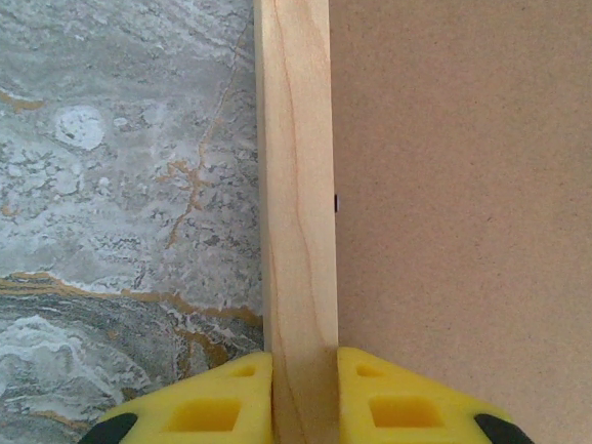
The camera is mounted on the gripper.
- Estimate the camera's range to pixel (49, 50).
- about 9.0 cm
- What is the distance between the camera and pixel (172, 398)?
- about 6.9 cm
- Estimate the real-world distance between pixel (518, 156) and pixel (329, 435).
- about 9.1 cm
